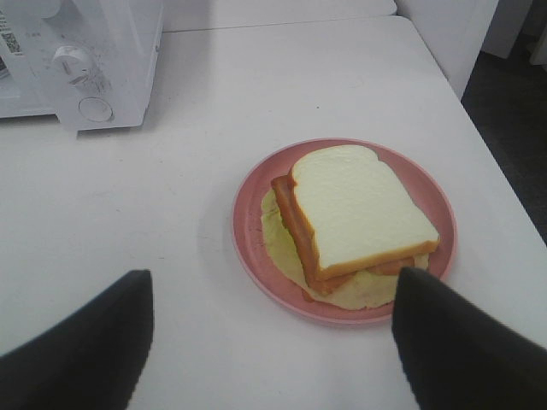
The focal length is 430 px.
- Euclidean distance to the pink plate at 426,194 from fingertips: 34 centimeters
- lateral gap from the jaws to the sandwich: 8 centimeters right
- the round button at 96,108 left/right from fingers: 19 centimeters left
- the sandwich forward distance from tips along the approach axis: 23 centimeters
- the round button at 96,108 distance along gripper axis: 39 centimeters
